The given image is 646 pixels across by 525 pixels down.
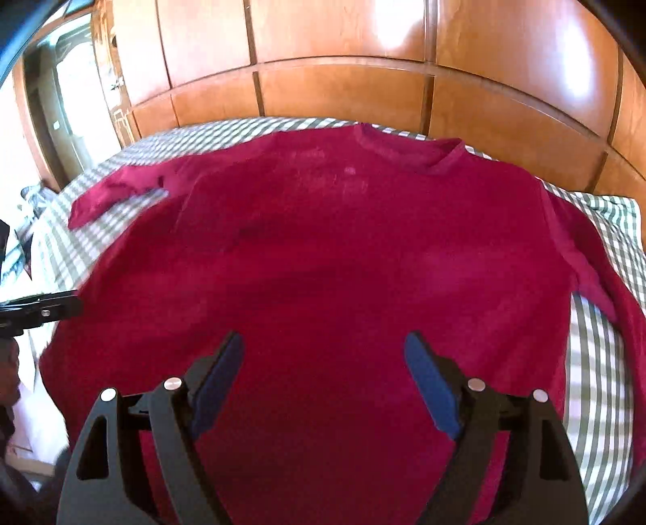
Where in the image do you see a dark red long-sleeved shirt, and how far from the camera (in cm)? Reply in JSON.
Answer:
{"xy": [323, 250], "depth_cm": 16.7}

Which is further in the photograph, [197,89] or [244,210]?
[197,89]

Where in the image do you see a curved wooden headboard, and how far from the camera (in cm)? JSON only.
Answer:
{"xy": [343, 89], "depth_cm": 39.2}

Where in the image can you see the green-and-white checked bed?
(598,364)

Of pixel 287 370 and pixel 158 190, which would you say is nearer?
pixel 287 370

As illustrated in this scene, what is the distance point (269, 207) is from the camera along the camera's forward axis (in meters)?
0.197

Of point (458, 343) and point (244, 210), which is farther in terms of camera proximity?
point (244, 210)

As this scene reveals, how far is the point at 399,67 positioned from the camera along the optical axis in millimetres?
309

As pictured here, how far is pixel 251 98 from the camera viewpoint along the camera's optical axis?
1.618 feet

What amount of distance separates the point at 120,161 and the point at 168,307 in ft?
2.059

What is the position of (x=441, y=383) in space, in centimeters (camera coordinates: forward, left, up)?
(7.0, -4.2, -4.0)

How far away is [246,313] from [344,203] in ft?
0.379

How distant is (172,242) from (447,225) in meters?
0.234

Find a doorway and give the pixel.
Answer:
(73, 101)

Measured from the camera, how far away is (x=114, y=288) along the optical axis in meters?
0.157

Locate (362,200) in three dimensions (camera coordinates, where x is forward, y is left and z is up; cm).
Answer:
(19.8, -3.6, 5.7)

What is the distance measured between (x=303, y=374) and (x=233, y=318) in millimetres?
54

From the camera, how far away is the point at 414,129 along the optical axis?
0.388 m

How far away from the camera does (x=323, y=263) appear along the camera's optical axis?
16.0cm

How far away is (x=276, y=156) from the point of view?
26.0 cm

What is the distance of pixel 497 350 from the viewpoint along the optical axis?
11.7 centimetres
